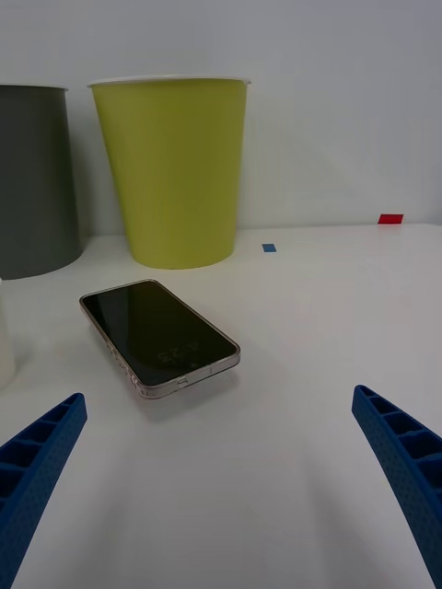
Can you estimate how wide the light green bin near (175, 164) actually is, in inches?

6.6 inches

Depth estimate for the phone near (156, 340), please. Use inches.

10.9 inches

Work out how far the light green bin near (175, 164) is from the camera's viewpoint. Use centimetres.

42.7 centimetres

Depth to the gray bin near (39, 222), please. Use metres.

0.469 metres

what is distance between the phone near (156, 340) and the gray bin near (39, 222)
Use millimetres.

299 millimetres

